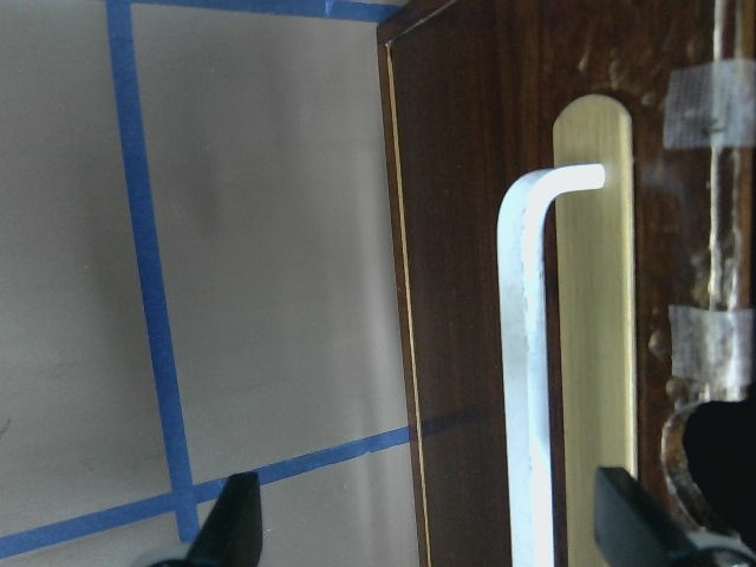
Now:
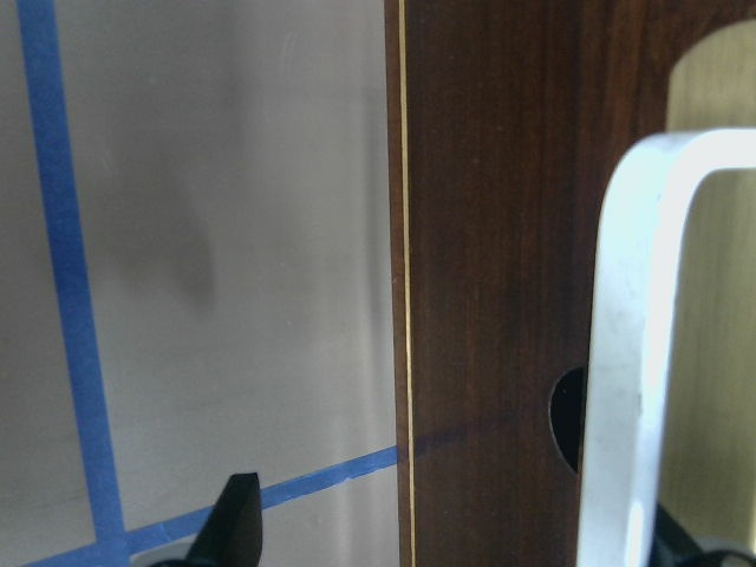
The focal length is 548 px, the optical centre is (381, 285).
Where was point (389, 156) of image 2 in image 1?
[389, 191]
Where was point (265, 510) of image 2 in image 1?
[300, 475]
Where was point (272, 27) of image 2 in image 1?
[292, 102]
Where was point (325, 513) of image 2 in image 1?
[349, 480]
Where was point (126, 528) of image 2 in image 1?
[194, 482]
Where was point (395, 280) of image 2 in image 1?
[398, 289]
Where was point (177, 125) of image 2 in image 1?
[225, 179]
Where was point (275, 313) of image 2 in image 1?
[303, 317]
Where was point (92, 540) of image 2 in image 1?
[169, 490]
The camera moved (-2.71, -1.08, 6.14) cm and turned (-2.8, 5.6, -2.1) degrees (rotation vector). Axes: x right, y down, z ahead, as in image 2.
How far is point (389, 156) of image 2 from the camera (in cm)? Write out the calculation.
Same point in image 1: (389, 191)
Lens distortion: small
With the camera's turn undone = (389, 191) rotated by (2.8, -5.6, 2.1) degrees = (339, 162)
Parallax in x = 339 - 389 = -50 px
Pixels from centre = 339 - 381 = -42 px
Depth = (focal length * move right - pixels from centre * move ahead) / parallax = (548 * (-2.71) - (-42) * 6.14) / (-50) = (-1485.08 - (-257.88)) / (-50) = -1227.2 / (-50) = 24.5 cm
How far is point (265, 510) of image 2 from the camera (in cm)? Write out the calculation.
Same point in image 1: (300, 475)
Lens distortion: small
With the camera's turn undone = (300, 475) rotated by (2.8, -5.6, 2.1) degrees = (239, 445)
Parallax in y = 445 - 510 = -65 px
Pixels from centre = 445 - 285 = 160 px
Depth = (focal length * move down - pixels from centre * move ahead) / parallax = (548 * (-1.08) - 160 * 6.14) / (-65) = (-591.84 - 982.4) / (-65) = -1574.24 / (-65) = 24.2 cm
